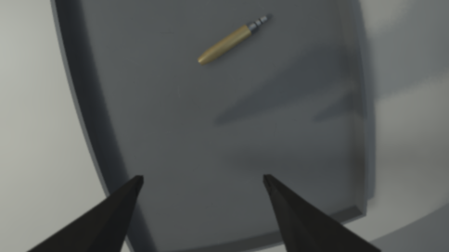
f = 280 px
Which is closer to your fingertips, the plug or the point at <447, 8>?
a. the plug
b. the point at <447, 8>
a. the plug
